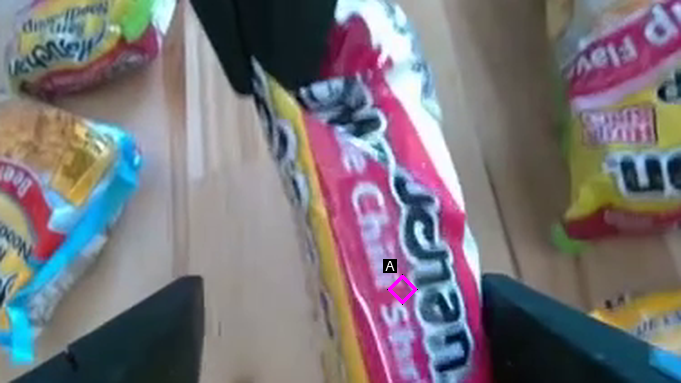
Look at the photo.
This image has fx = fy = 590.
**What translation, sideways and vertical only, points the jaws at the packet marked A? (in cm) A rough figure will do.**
right by 1 cm and up by 1 cm

